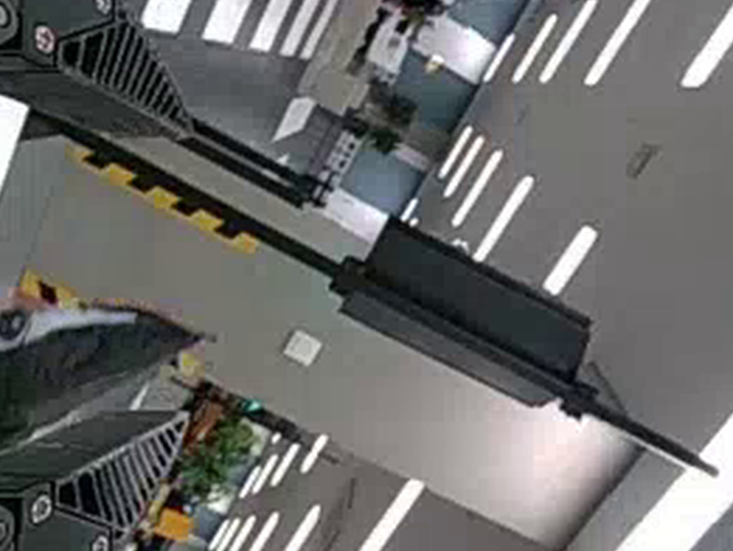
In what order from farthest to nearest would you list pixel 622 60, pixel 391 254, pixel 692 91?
pixel 622 60 > pixel 692 91 > pixel 391 254

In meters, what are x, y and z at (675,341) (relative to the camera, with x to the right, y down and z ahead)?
(1.421, 0.304, 2.718)

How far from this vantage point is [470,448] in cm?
253.8

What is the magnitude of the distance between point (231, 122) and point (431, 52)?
5.685m

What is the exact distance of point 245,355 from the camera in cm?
246.9

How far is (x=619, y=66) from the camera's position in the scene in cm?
528.2

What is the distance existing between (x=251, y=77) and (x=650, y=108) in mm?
2772

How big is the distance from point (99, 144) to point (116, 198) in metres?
0.742

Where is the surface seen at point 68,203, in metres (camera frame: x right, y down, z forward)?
(-1.103, -0.268, 2.310)

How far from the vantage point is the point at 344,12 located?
5458 millimetres

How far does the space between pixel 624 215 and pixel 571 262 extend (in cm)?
51.9

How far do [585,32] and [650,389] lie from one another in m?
5.049

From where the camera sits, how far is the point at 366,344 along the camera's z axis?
95.65 inches

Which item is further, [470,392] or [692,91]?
[692,91]

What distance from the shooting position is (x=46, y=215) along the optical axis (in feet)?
7.593

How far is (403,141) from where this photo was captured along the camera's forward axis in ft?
29.837

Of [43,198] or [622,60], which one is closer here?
[43,198]

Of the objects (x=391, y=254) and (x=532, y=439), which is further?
(x=532, y=439)

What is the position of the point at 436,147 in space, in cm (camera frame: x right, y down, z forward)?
(107.1, -193.6, 914.7)

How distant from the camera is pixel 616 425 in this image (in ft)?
5.615

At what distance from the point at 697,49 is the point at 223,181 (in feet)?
11.098

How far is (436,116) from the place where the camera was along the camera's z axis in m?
9.055

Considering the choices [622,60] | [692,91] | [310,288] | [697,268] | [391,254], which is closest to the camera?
[391,254]
